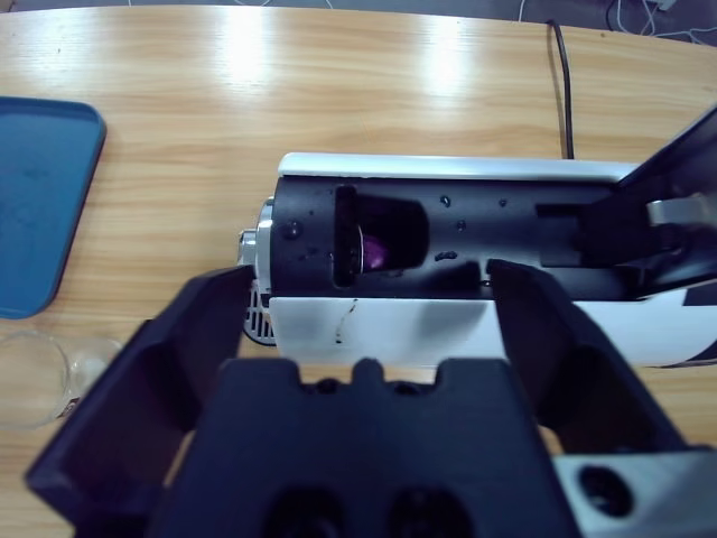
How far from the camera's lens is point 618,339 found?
13.6 centimetres

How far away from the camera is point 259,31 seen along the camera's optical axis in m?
0.392

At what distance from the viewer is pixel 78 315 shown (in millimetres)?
323

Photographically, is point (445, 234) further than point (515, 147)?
No

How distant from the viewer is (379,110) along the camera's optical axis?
15.02 inches

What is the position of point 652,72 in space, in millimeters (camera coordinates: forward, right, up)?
(412, 365, 271)

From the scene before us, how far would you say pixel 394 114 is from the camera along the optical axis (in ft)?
1.252

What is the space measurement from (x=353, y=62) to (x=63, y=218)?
35.9 cm

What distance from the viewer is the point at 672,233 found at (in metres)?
0.108

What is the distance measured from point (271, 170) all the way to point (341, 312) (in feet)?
0.940

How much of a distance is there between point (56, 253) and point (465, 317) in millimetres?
407

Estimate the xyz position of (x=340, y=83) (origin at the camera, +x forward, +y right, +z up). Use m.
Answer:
(0.385, -0.032, 0.233)

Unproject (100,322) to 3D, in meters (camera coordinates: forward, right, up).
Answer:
(0.323, -0.261, -0.037)

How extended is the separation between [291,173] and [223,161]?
27.0 cm

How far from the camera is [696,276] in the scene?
10.7 centimetres

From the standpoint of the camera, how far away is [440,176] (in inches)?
5.46

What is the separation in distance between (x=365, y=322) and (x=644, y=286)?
0.108 m

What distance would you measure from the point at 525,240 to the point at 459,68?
363 millimetres

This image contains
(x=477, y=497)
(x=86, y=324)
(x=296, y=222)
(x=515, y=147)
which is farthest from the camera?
(x=515, y=147)

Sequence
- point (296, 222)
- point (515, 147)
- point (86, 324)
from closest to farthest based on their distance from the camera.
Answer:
point (296, 222), point (86, 324), point (515, 147)

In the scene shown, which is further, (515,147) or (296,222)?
(515,147)

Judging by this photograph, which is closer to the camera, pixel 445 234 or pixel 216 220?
pixel 445 234

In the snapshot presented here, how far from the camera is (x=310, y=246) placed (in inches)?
4.90
